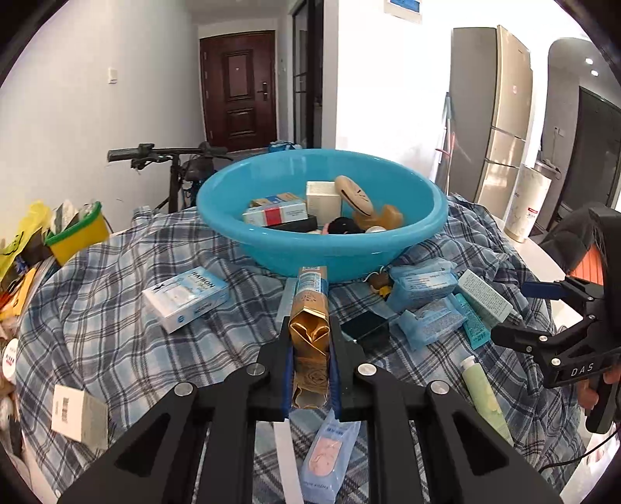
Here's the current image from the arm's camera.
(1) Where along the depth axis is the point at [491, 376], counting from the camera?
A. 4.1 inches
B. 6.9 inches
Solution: B.
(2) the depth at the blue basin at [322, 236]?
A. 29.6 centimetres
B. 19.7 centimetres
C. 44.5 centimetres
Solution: B.
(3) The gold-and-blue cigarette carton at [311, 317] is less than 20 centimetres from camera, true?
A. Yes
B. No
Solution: A.
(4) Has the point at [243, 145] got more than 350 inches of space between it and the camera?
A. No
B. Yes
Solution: A.
